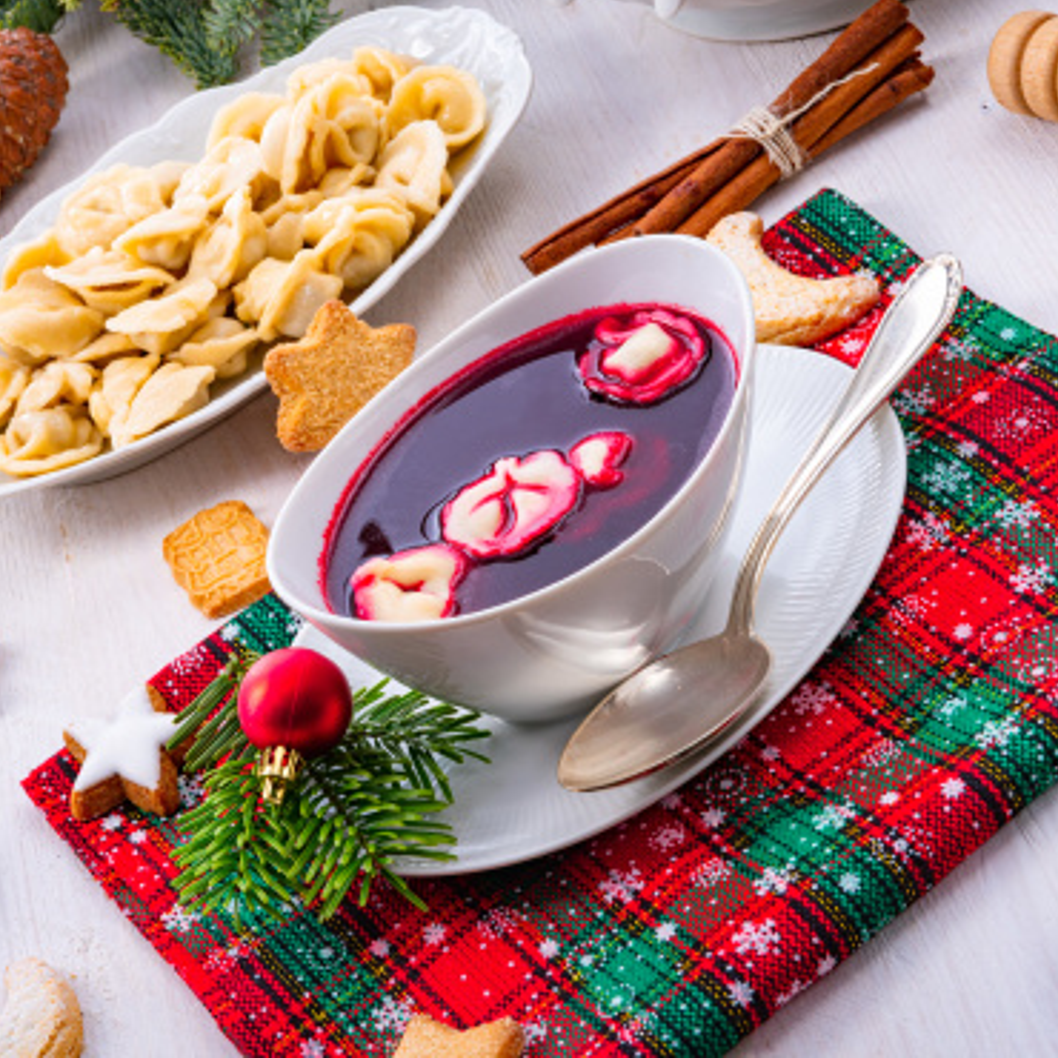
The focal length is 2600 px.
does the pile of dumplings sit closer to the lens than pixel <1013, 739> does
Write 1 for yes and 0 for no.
0
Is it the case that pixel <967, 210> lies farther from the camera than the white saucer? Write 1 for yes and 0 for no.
1
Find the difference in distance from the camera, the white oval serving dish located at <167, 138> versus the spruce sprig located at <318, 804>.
242 mm.
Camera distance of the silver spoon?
687 mm.
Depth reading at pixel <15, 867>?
756 mm.
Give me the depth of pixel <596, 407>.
704 mm.
